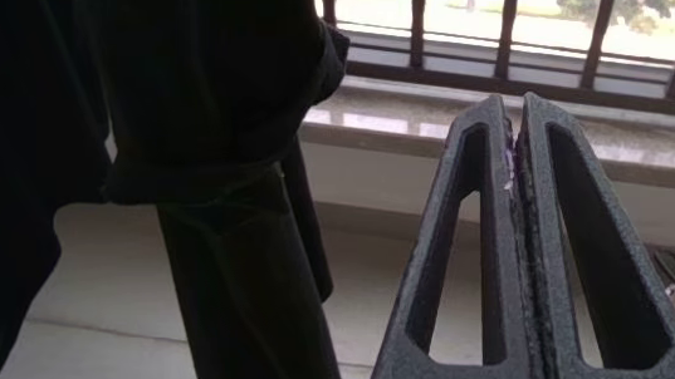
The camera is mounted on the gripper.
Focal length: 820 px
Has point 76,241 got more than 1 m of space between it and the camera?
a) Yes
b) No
a
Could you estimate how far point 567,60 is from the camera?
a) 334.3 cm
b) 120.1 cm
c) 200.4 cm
b
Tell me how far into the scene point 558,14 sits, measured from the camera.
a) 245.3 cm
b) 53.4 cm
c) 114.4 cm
c
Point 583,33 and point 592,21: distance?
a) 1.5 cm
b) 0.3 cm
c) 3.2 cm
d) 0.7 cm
c
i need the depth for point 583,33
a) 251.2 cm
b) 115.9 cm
b
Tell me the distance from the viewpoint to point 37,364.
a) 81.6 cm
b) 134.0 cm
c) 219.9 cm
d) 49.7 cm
b
